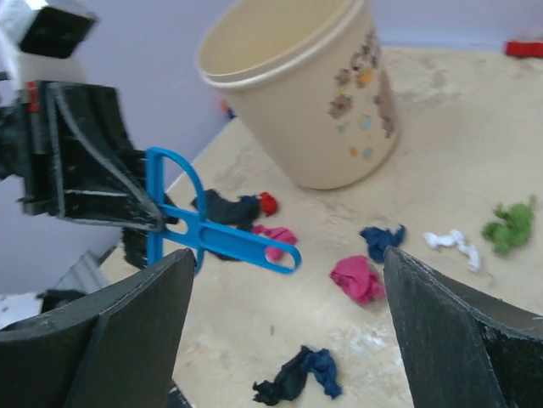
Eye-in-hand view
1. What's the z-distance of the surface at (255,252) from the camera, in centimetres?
Roughly 24.7cm.
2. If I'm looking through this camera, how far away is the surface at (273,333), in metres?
Roughly 0.483m.
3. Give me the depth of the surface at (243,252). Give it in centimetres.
Roughly 25.1cm.
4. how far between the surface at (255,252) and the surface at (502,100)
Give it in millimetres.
Roughly 475mm.
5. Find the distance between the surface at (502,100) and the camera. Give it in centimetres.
Roughly 51.7cm.
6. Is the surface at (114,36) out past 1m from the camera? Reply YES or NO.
NO.
